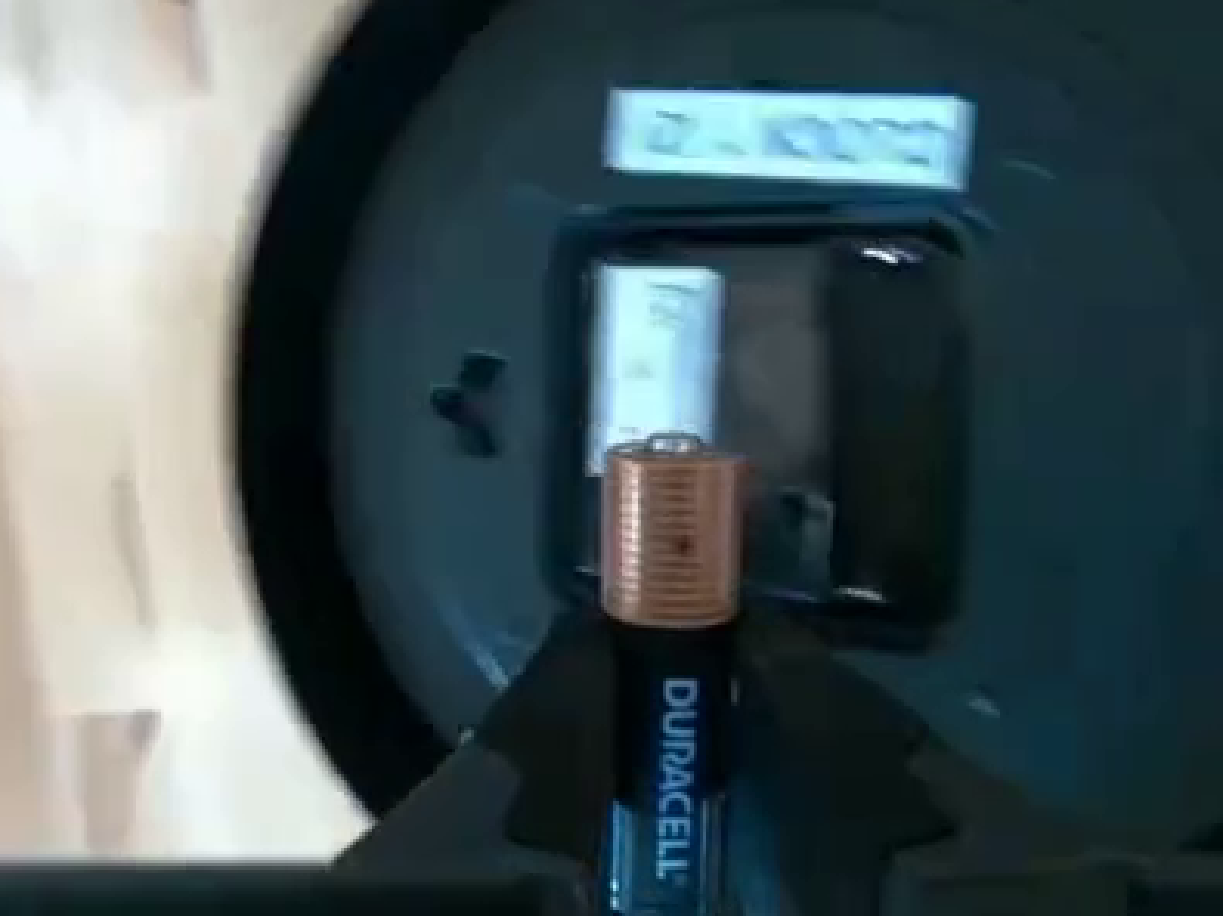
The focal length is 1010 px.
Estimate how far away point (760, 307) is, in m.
0.169
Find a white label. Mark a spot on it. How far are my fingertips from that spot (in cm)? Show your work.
Where the fingertips would meet: pixel (673, 664), depth ≈ 10.9 cm
White label: pixel (772, 128), depth ≈ 17.0 cm
Forward = object depth - fingertip depth = 17.0 - 10.9 = 6.1 cm
Right of the fingertips ≈ 2.3 cm
Down from the fingertips ≈ -8.0 cm
Straight-line distance = √(forward² + right² + down²) = √(6.1² + 2.3² + (-8.0)²) = 10.3 cm
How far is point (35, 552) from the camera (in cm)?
28.0
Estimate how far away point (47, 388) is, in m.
0.275
